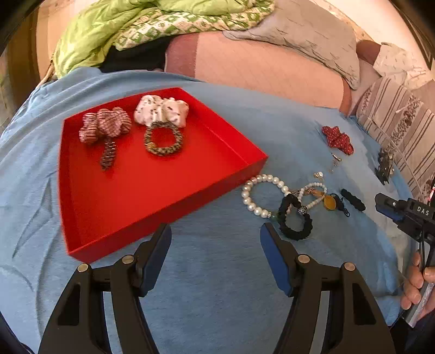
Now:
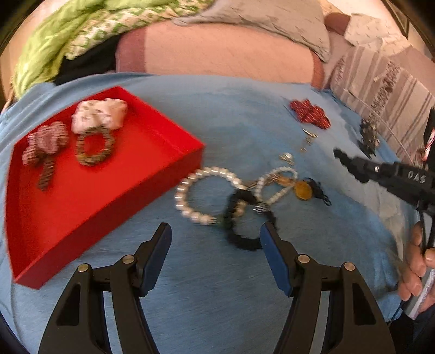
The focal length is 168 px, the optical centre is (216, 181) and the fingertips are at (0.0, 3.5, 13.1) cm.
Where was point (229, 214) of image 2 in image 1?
[283, 211]
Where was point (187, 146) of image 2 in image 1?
[251, 155]
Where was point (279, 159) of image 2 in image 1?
[313, 176]
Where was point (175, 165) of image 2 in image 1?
[244, 170]
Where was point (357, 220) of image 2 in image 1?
[367, 232]
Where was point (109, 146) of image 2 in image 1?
[179, 142]
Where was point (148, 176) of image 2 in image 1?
[226, 175]
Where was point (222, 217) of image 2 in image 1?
[276, 213]
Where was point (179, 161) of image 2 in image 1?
[248, 167]
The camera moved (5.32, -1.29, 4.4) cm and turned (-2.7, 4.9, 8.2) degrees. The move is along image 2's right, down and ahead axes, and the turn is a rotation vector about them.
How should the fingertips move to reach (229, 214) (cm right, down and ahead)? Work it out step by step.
In image 1: (283, 211)
Lens distortion: too large to triangulate
Depth ~ 14.2 cm
Right of the camera = (x - centre x) * depth / focal length = (229 - 216) * 14.2 / 168 = 1.1 cm
Down from the camera = (y - centre y) * depth / focal length = (214 - 181) * 14.2 / 168 = 2.8 cm
From the fingertips = (right, down, depth) - fingertips = (1.1, 2.8, 14.2) - (0.0, 3.5, 13.1) = (1.1, -0.7, 1.1) cm
Between the fingers? maybe
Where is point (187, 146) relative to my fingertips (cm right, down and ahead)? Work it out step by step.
In image 1: (251, 155)
Lens distortion: small
Without the rotation = (251, 155) rotated by (2.7, -4.9, -8.2) degrees = (232, 144)
Shift in x = 232 - 187 = 45 px
Pixels from centre = 232 - 216 = 16 px
Depth = (focal length * move right - pixels from centre * move ahead) / shift = (168 * 5.32 - 16 * 4.4) / 45 = (893.76 - 70.4) / 45 = 823.36 / 45 = 18.3 cm
Right of the camera ~ -3.3 cm
Down from the camera ~ -4.0 cm
From the fingertips = (right, down, depth) - fingertips = (-3.3, -4.0, 18.3) - (0.0, 3.5, 13.1) = (-3.3, -7.5, 5.2) cm
Between the fingers? no
